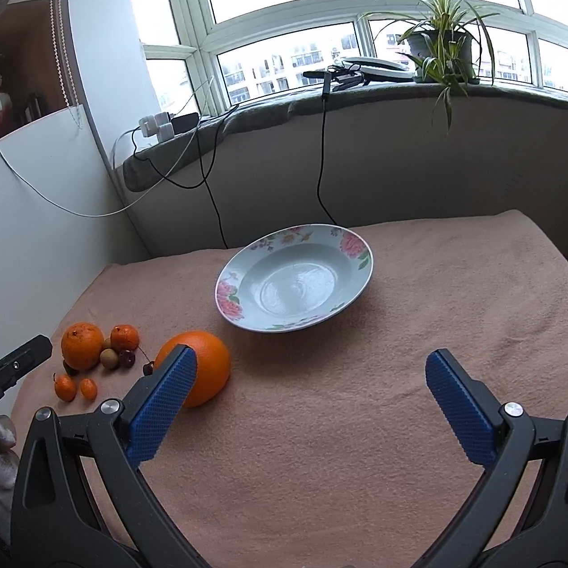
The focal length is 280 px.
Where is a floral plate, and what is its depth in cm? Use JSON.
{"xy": [294, 284], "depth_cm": 32.7}
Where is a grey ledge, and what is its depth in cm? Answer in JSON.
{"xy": [352, 96], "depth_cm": 39.8}
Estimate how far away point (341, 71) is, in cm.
45.9
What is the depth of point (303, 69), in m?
0.996
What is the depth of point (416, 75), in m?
0.436
